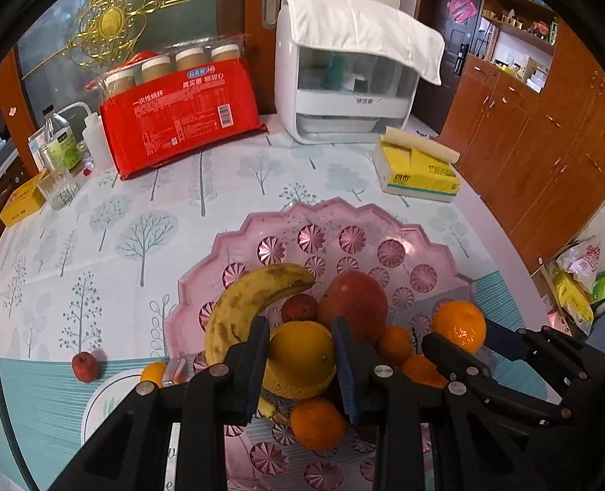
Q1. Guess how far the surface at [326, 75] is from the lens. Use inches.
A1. Somewhere near 13.4 inches.

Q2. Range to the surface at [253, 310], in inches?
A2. The camera is 7.3 inches from the surface at [253, 310].

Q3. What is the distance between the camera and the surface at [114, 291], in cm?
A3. Its depth is about 23.7 centimeters.

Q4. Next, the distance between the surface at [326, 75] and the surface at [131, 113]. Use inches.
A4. Approximately 12.9 inches.

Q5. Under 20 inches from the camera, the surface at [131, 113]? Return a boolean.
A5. true

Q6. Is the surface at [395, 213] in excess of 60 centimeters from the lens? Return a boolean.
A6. false

